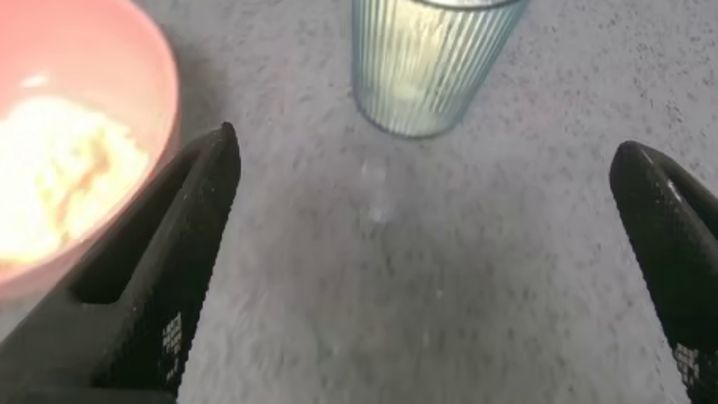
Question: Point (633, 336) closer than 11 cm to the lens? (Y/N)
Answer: N

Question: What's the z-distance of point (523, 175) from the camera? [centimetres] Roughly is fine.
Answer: Around 29 cm

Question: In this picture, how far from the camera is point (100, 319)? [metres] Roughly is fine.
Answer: Around 0.07 m

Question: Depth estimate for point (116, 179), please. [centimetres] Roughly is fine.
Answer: Around 26 cm

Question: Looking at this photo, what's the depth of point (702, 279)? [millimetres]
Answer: Around 82 mm

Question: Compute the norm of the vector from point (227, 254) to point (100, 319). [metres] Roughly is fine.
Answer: Around 0.19 m

